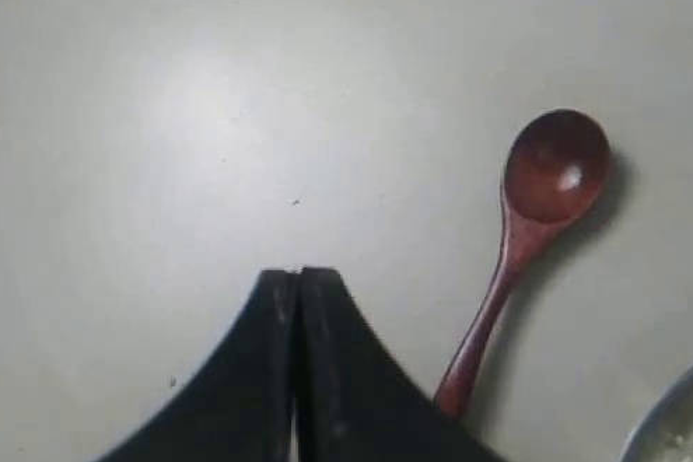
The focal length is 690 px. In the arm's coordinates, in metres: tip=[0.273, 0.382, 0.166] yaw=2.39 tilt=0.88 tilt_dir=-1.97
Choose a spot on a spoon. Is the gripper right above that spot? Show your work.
Spoon: at (528, 235)
Spot straight below the gripper: (464, 403)
Error right in the picture ≈ 0.031 m
Error up in the picture ≈ 0.062 m
Picture right, in the arm's axes = (cos(yaw), sin(yaw)) = (cos(2.39), sin(2.39)) = (-0.731, 0.683)
Picture up, in the arm's axes = (-sin(yaw), cos(yaw)) = (-0.683, -0.731)
Move = error right × picture right + error up × picture up = 0.031 × (-0.731, 0.683) + 0.062 × (-0.683, -0.731) = (-0.065, -0.024) m
New position = tip + move = (0.273, 0.382) + (-0.065, -0.024) = (0.208, 0.358) m
Length of the move = √((-0.065)² + (-0.024)²) = 0.069 m
Lined up (within 0.02 m)? 0.069 ≥ 0.02, so no
